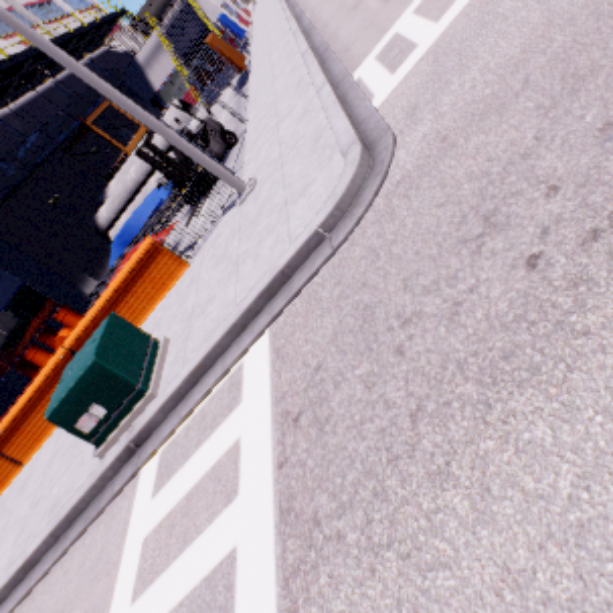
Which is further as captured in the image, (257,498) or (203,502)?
(203,502)

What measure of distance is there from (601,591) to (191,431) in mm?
6178

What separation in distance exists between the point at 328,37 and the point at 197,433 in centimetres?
1245

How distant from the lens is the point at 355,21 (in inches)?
597

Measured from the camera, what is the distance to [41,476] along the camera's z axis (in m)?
13.4

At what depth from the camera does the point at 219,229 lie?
12927 millimetres

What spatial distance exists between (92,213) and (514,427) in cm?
2530

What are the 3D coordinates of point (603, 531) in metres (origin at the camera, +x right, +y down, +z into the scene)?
(1.42, 1.04, 3.32)

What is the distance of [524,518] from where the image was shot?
3.73 metres

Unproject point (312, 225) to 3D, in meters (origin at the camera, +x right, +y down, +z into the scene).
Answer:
(0.07, -1.09, 8.32)

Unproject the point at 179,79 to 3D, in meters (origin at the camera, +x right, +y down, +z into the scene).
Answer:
(-8.64, -15.40, 41.79)

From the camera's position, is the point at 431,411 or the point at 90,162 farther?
the point at 90,162

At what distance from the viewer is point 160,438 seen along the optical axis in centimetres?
930

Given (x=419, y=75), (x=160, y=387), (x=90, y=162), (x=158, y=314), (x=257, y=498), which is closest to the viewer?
(x=257, y=498)

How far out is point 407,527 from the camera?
4453 millimetres

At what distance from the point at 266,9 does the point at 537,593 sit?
139 feet

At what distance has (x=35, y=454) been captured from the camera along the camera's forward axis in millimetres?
15314

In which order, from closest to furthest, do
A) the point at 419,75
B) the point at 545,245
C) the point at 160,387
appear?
the point at 545,245 → the point at 419,75 → the point at 160,387

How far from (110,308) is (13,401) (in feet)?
43.5

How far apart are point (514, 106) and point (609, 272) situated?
278 cm

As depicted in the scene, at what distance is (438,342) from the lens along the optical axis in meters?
5.23

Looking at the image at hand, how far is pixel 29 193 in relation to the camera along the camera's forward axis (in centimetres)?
2456

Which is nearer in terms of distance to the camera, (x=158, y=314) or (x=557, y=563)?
(x=557, y=563)
